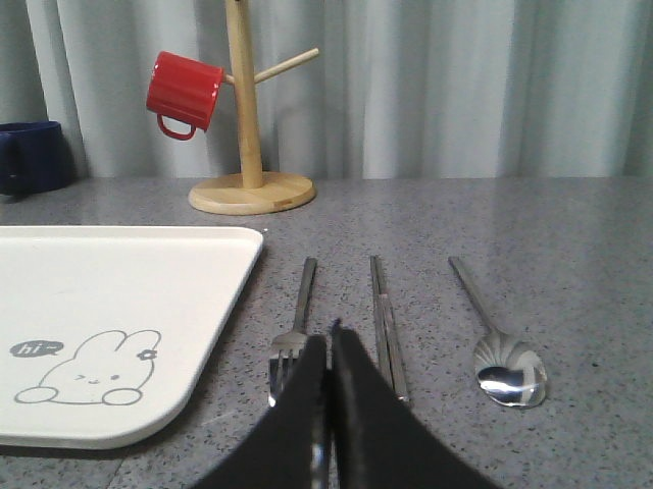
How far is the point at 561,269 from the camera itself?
39.7 centimetres

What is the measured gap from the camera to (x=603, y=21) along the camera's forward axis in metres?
0.579

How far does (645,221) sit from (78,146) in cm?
69.1

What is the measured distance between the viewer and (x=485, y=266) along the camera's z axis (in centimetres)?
40.6

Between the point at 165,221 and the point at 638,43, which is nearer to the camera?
the point at 165,221

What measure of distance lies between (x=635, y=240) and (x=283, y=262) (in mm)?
311

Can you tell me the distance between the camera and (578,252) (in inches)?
16.84

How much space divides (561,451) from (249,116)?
1.477 ft

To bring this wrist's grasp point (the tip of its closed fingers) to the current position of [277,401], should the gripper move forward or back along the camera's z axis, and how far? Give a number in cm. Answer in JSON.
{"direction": "back", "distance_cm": 3.2}

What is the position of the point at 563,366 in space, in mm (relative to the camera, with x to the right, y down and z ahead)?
(134, 75, 283)

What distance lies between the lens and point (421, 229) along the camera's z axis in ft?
1.592

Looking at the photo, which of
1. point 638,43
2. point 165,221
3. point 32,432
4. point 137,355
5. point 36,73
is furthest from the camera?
point 36,73

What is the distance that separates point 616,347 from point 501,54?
415mm

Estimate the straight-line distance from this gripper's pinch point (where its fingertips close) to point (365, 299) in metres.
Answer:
0.246

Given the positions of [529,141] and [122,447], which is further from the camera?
[529,141]

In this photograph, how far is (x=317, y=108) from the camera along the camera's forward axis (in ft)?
2.124

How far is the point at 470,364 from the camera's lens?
0.287 meters

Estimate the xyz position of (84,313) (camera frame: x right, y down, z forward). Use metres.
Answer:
(-0.163, 0.055, 0.346)

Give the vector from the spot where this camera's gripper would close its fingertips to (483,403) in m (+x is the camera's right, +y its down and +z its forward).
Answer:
(0.078, 0.055, 0.139)

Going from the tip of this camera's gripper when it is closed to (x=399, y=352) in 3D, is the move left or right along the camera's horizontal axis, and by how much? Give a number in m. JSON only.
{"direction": "right", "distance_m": 0.042}

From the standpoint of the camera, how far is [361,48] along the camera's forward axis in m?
0.615

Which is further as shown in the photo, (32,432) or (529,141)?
(529,141)

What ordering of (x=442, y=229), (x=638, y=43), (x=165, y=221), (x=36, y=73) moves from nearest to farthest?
(x=442, y=229) < (x=165, y=221) < (x=638, y=43) < (x=36, y=73)

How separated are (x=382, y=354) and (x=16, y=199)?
20.45 inches

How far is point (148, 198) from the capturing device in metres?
0.602

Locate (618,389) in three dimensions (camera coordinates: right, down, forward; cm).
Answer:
(15.4, 8.2, 26.4)

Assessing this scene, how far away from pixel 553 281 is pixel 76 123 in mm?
625
